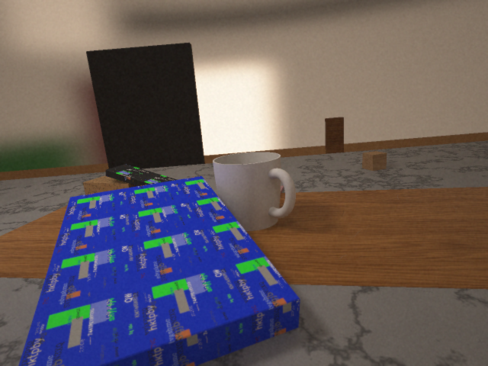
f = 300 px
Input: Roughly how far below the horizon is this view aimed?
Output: about 14°
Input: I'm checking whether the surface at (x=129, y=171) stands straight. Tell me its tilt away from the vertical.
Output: about 76°
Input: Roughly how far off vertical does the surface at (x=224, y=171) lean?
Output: about 1°
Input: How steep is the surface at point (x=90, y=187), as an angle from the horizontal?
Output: about 90°
